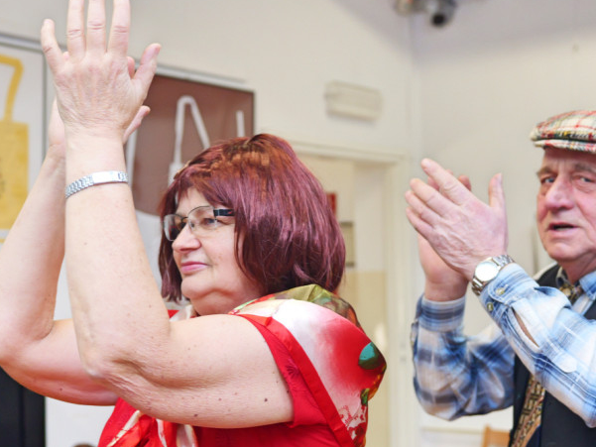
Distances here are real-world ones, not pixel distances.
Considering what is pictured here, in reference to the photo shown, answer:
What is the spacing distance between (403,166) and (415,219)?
3987 millimetres

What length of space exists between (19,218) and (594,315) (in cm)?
105

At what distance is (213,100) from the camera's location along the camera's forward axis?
14.3 feet

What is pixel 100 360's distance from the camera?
1.11m

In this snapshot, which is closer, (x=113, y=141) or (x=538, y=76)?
(x=113, y=141)

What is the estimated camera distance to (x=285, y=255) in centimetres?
137

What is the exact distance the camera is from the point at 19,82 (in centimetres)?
360

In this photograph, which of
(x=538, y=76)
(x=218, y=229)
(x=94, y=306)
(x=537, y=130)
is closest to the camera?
(x=94, y=306)

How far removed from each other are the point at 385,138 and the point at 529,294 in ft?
13.0

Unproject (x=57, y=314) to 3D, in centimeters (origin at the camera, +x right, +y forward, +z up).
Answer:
(-90, 356, -34)

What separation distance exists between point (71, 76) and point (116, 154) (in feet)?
0.35

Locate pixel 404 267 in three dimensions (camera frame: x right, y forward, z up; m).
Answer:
(0.61, 5.49, -0.25)

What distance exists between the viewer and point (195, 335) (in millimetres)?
1176

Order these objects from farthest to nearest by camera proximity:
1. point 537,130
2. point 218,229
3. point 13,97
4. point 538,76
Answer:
1. point 538,76
2. point 13,97
3. point 537,130
4. point 218,229

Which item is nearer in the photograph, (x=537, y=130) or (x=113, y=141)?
(x=113, y=141)

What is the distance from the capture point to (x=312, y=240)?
140cm

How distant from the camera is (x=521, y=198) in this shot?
5.21m

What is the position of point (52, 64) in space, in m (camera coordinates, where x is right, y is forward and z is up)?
(-0.30, 1.19, 0.19)

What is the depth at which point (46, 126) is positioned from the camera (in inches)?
146

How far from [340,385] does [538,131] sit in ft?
2.81

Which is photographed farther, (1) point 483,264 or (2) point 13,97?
(2) point 13,97

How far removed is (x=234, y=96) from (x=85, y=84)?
3351mm

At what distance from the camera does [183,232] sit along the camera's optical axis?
4.55 ft
